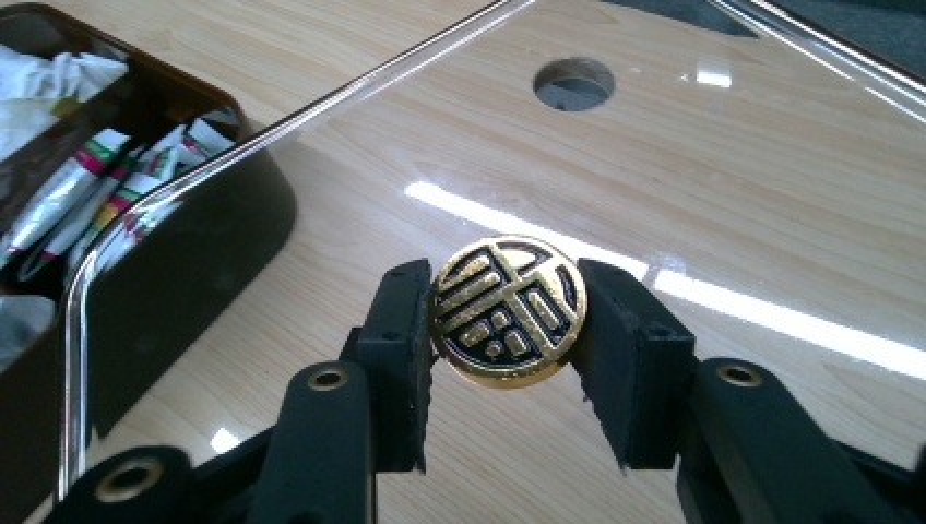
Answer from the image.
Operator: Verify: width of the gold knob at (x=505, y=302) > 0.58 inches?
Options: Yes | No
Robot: Yes
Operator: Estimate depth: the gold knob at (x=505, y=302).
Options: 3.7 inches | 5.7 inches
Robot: 3.7 inches
